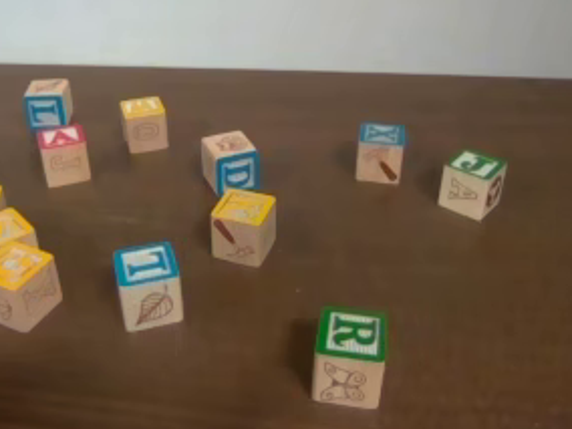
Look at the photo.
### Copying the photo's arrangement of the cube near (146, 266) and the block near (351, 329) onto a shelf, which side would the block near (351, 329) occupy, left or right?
Right.

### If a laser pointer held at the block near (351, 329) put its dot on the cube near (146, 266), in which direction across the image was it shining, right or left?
Left.

